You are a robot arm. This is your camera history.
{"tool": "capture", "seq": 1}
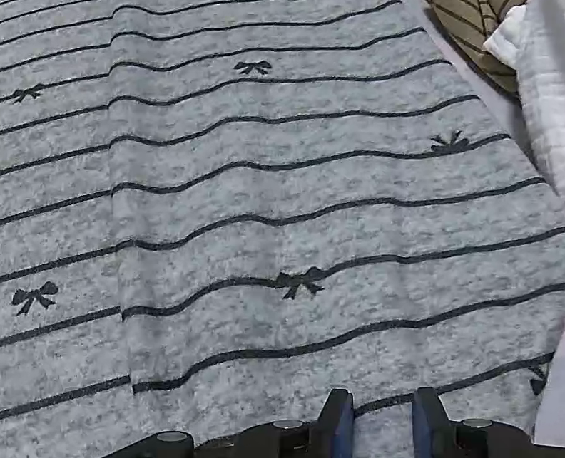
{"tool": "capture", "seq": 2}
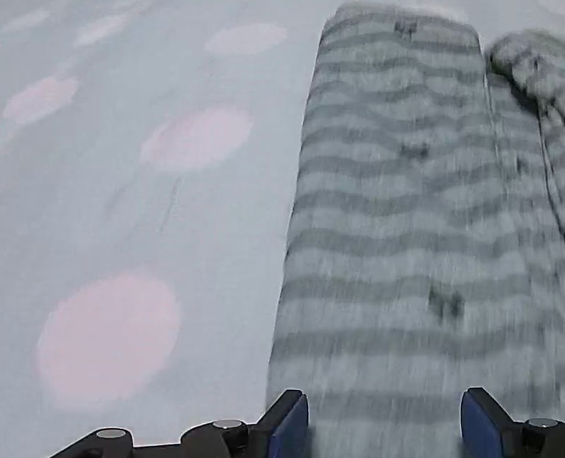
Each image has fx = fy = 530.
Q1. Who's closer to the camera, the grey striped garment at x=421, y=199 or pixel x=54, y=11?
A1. the grey striped garment at x=421, y=199

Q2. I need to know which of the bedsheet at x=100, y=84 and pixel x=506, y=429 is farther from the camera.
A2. the bedsheet at x=100, y=84

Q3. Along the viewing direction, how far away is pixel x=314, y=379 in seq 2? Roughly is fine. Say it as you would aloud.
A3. nineteen centimetres

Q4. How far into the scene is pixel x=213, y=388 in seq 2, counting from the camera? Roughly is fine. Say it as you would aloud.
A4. twenty-one centimetres

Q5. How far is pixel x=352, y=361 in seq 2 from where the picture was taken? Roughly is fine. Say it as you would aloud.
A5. nineteen centimetres

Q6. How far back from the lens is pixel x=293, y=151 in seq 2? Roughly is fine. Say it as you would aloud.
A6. thirty-two centimetres

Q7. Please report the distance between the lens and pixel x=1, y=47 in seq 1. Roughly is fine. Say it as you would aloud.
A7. twenty-six centimetres

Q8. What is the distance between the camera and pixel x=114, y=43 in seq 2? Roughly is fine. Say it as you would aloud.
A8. forty-seven centimetres

